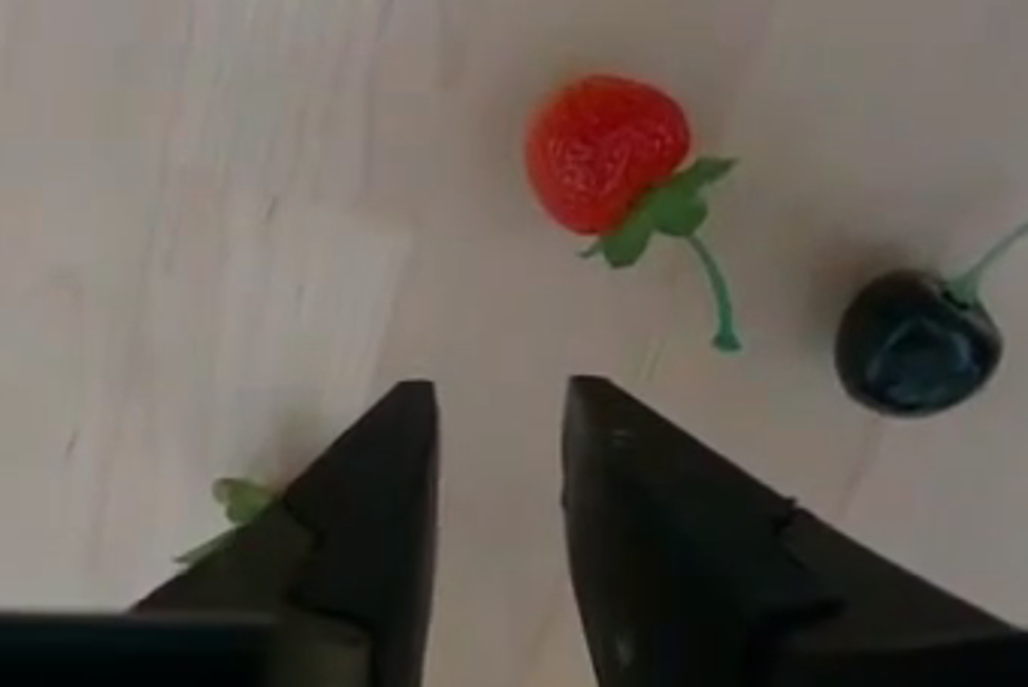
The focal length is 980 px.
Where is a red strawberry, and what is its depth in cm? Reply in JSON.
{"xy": [618, 192], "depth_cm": 15.8}
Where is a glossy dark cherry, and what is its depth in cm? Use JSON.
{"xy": [920, 343], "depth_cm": 15.5}
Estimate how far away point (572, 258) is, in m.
0.174
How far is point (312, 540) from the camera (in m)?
0.068
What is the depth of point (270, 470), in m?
0.192
